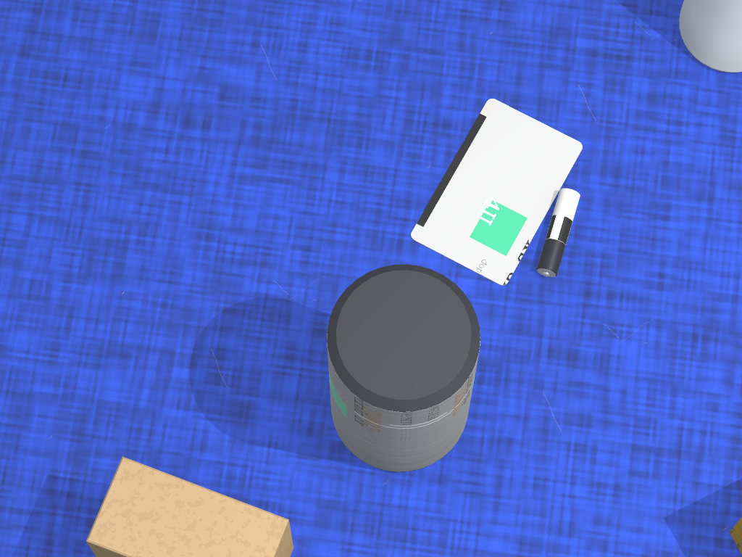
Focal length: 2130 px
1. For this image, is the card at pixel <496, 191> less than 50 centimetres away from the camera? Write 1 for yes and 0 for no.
0
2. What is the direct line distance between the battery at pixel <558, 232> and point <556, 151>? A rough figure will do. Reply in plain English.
The Euclidean distance from the battery at pixel <558, 232> to point <556, 151> measures 5 centimetres.
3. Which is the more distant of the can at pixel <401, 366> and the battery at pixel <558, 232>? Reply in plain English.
Of the can at pixel <401, 366> and the battery at pixel <558, 232>, the camera is farther from the battery.
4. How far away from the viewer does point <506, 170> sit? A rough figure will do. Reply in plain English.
Seen from the camera, point <506, 170> lies at a depth of 107 centimetres.
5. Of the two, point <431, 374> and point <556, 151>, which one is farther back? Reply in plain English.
Of point <431, 374> and point <556, 151>, the more distant from the viewpoint is point <556, 151>.
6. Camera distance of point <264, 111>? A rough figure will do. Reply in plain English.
The estimated depth of point <264, 111> from the camera is 108 centimetres.
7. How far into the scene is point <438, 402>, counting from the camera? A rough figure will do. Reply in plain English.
The depth at point <438, 402> is 91 centimetres.
